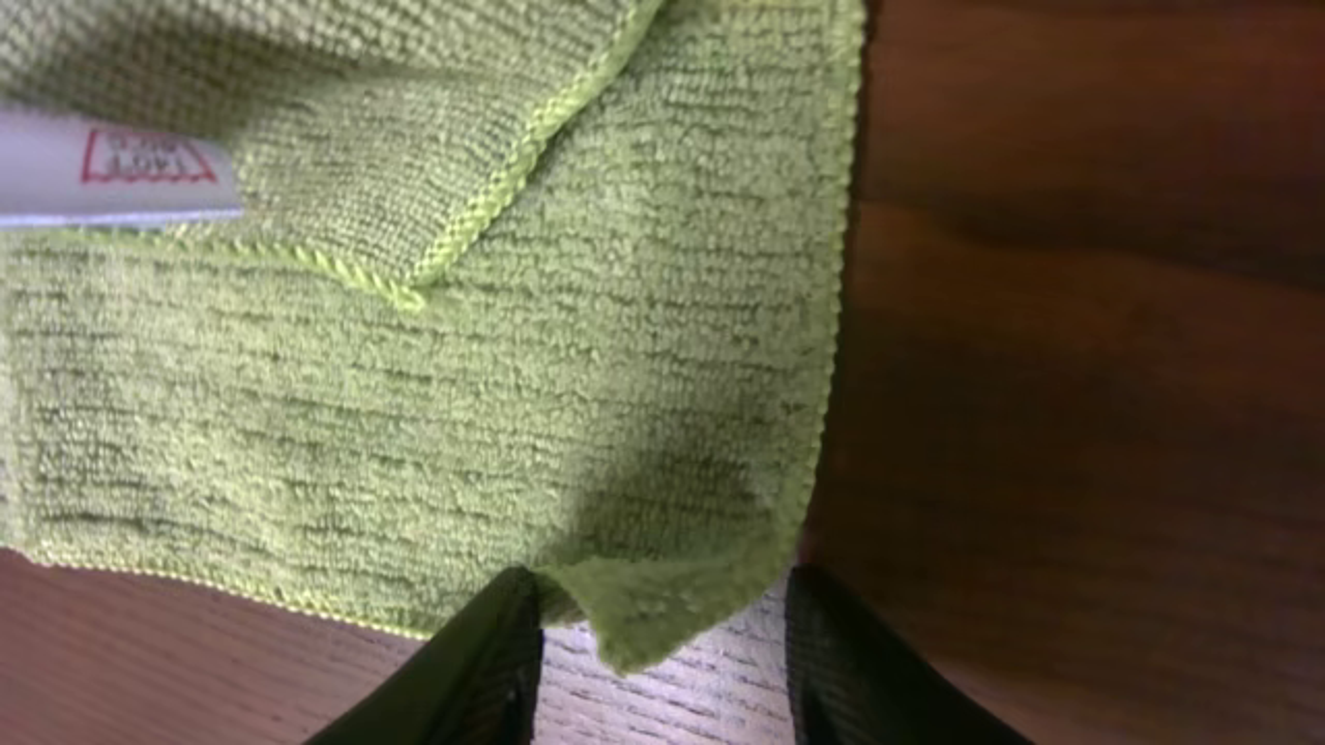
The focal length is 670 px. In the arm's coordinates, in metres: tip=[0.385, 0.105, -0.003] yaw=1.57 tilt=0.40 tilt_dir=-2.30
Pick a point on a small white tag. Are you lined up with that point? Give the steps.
Small white tag: pixel (154, 189)
Spot straight below the gripper: (655, 615)
Gap right in the image ~ -0.069 m
Gap up in the image ~ 0.059 m
Image right, in the arm's axes = (cos(yaw), sin(yaw)) = (cos(1.57), sin(1.57)) = (0.001, 1.000)
Image up, in the arm's axes = (-sin(yaw), cos(yaw)) = (-1.000, 0.001)
Move = gap right * image right + gap up * image up = -0.069 * (0.001, 1.000) + 0.059 * (-1.000, 0.001) = (-0.059, -0.069) m
New position = tip + move = (0.385, 0.105) + (-0.059, -0.069) = (0.326, 0.036) m
Distance to move = sqrt((-0.059)**2 + (-0.069)**2) = 0.091 m
Lined up (within 0.02 m)? 0.091 >= 0.02, so no
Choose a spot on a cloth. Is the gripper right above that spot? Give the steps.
Cloth: pixel (319, 445)
Spot straight below the gripper: (655, 615)
Gap right in the image ~ -0.062 m
Gap up in the image ~ 0.018 m
Image right, in the arm's axes = (cos(yaw), sin(yaw)) = (cos(1.57), sin(1.57)) = (0.001, 1.000)
Image up, in the arm's axes = (-sin(yaw), cos(yaw)) = (-1.000, 0.001)
Move = gap right * image right + gap up * image up = -0.062 * (0.001, 1.000) + 0.018 * (-1.000, 0.001) = (-0.018, -0.062) m
New position = tip + move = (0.385, 0.105) + (-0.018, -0.062) = (0.367, 0.043) m
Distance to move = sqrt((-0.018)**2 + (-0.062)**2) = 0.065 m
Lined up (within 0.02 m)? 0.065 >= 0.02, so no
